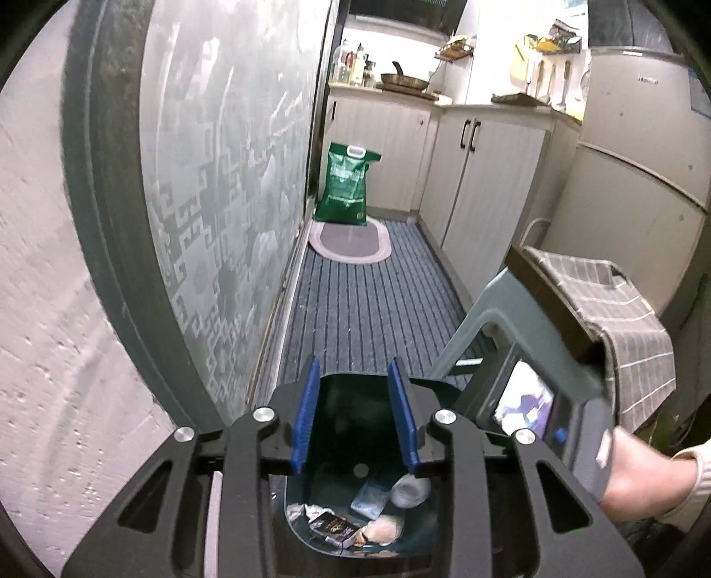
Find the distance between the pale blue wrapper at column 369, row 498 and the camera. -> 0.40 m
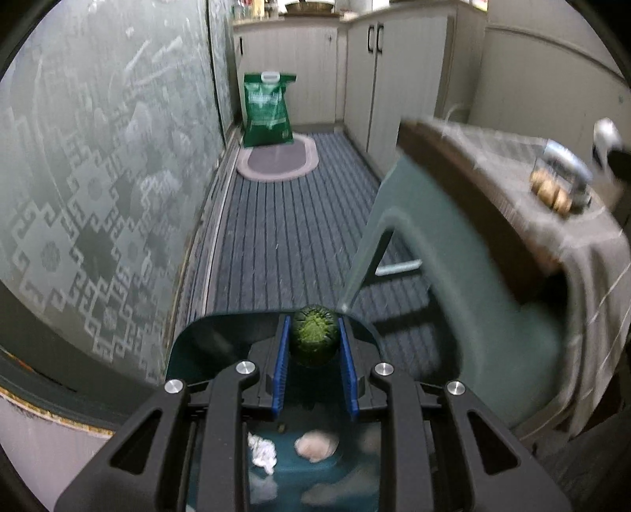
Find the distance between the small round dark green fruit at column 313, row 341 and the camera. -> 0.11 m
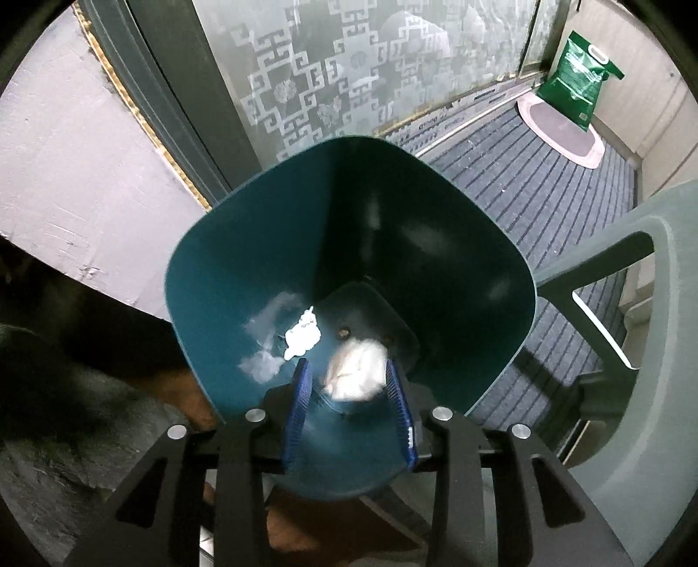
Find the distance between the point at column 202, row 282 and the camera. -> 0.21 m
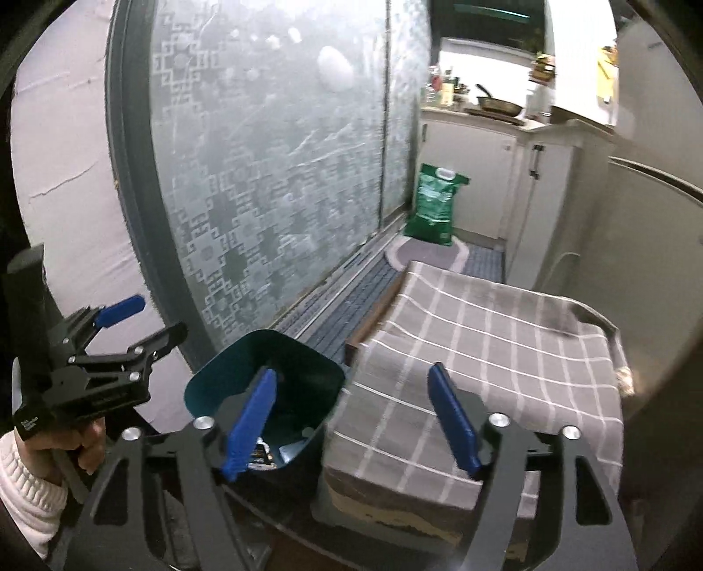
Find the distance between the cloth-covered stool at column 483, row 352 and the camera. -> 0.23 m
